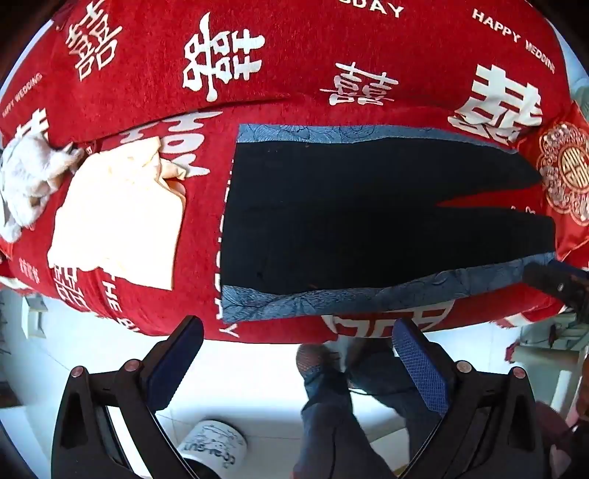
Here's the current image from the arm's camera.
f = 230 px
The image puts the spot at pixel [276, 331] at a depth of 0.365 m.
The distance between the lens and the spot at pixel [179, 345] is 0.086 m.
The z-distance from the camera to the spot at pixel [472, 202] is 0.344 m.
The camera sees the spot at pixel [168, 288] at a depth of 0.339 m.
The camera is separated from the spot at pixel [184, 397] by 0.748 m.
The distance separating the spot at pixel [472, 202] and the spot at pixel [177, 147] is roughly 0.627 m.
